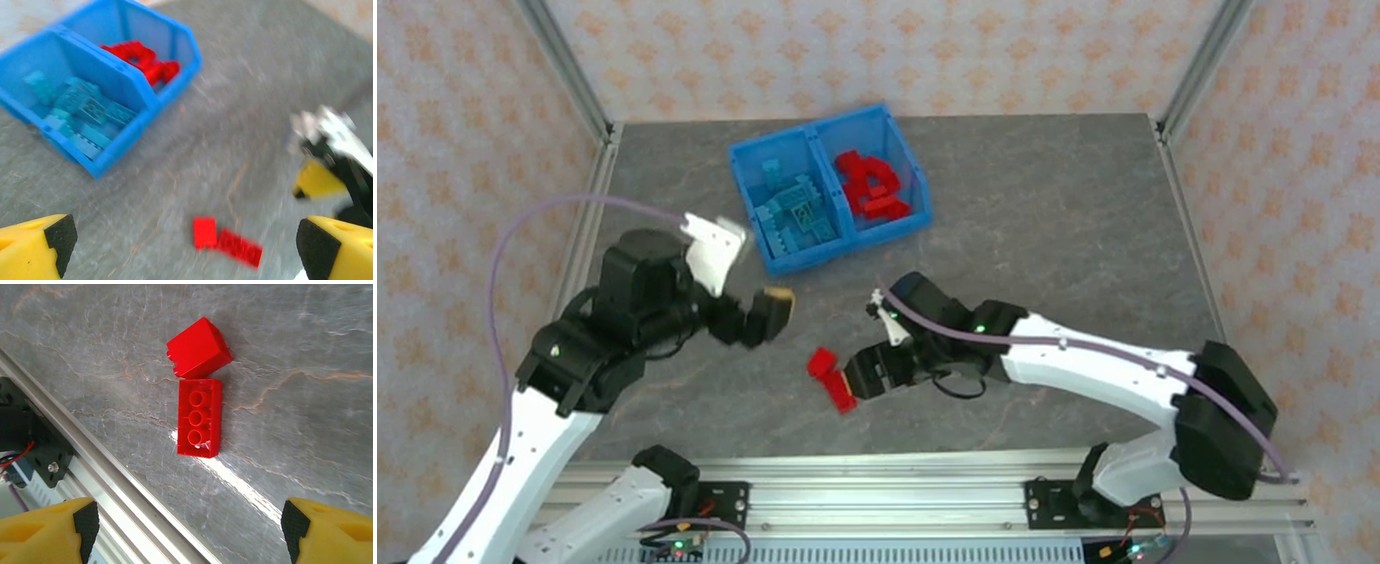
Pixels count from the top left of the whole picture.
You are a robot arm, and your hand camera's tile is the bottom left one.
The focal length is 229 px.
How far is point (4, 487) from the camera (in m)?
0.377
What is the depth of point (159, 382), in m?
0.229
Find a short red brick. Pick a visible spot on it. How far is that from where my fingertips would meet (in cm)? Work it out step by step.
Where the fingertips would meet: at (189, 507), depth ~ 9.3 cm
Short red brick: at (201, 348), depth ~ 17.2 cm
Forward = object depth - fingertip depth = 17.2 - 9.3 = 7.9 cm
Right of the fingertips ~ 0.9 cm
Down from the fingertips ~ -9.1 cm
Straight-line distance = sqrt(forward**2 + right**2 + down**2) = sqrt(7.9**2 + 0.9**2 + (-9.1)**2) = 12.1 cm
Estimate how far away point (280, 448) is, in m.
0.178
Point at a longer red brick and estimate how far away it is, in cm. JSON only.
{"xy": [199, 419], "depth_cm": 19.1}
